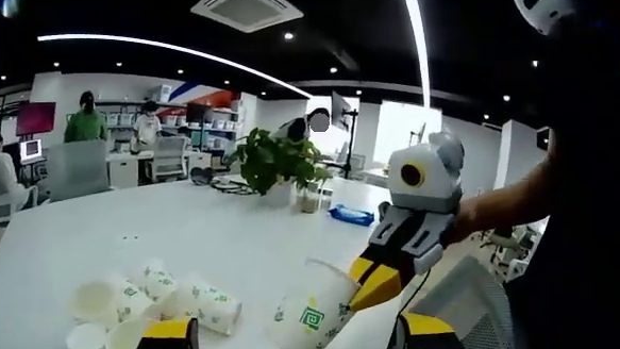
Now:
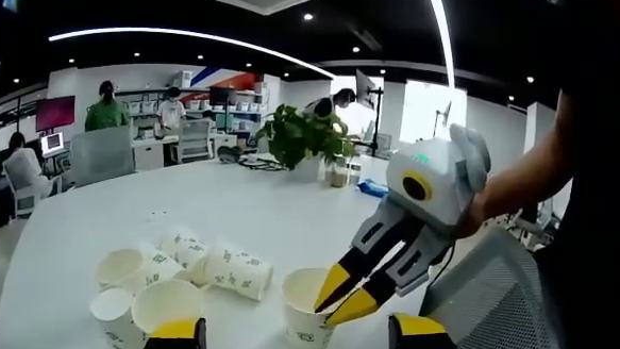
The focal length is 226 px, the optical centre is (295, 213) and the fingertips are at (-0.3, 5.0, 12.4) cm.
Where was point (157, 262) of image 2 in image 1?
[128, 295]
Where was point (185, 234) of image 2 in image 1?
[155, 266]
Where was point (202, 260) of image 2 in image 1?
[172, 294]
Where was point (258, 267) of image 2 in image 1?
[227, 303]
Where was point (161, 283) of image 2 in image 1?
[131, 321]
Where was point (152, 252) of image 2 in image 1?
[123, 285]
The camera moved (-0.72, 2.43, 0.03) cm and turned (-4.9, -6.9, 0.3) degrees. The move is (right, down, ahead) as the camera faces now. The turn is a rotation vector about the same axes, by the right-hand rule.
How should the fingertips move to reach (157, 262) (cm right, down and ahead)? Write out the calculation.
Match in image 1: (128, 295)
Lens distortion: too large to triangulate
Estimated depth ≈ 25.2 cm
Right of the camera ≈ -18.2 cm
Down from the camera ≈ 6.4 cm
Offset = (right, down, depth) - fingertips = (-18.2, 6.4, 25.2) - (-0.3, 5.0, 12.4) = (-17.9, 1.4, 12.8) cm
Between the fingers? no
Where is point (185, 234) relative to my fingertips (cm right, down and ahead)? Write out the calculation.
Match in image 1: (155, 266)
Lens distortion: too large to triangulate
Estimated depth ≈ 31.7 cm
Right of the camera ≈ -17.0 cm
Down from the camera ≈ 3.3 cm
Offset = (right, down, depth) - fingertips = (-17.0, 3.3, 31.7) - (-0.3, 5.0, 12.4) = (-16.7, -1.7, 19.3) cm
Between the fingers? no
